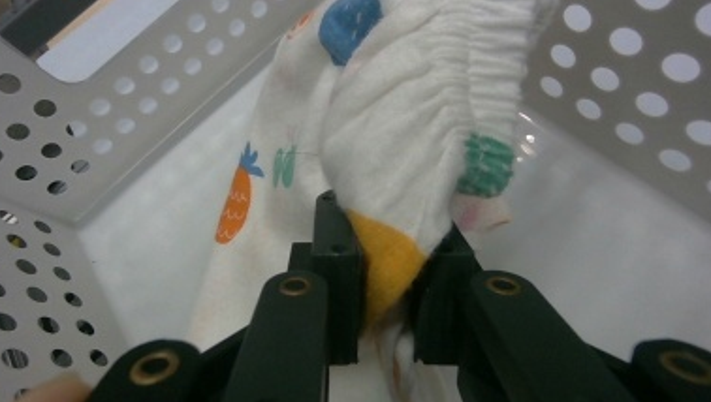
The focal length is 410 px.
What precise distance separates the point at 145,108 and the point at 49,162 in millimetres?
49

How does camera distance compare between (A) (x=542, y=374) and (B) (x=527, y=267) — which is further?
(B) (x=527, y=267)

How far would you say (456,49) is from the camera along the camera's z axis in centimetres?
8.0

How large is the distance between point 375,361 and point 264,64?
174 millimetres

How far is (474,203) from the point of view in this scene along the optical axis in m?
0.10

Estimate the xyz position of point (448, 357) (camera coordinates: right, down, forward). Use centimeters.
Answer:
(1.8, 3.1, 8.2)

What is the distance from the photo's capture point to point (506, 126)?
0.08 metres

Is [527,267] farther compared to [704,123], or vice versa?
[527,267]

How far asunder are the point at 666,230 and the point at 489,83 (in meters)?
0.11

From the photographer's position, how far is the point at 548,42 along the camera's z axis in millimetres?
136

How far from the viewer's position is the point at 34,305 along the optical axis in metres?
0.14

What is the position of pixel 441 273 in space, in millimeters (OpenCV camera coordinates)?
(16, 14, 79)

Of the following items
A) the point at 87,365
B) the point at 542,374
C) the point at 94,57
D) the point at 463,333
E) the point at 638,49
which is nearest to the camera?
the point at 542,374

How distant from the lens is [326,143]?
0.296 feet

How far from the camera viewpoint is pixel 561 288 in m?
0.15

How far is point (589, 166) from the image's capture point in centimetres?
15.8

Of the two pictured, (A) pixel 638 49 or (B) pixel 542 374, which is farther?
(A) pixel 638 49

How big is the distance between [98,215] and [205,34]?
107 mm

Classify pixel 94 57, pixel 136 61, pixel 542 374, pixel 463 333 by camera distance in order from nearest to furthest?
pixel 542 374, pixel 463 333, pixel 136 61, pixel 94 57

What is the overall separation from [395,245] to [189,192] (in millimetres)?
148

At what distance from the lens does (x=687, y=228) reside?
5.62 inches

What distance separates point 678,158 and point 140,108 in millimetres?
217

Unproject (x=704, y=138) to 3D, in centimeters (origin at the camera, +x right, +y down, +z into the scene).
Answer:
(9.8, -1.8, 11.8)
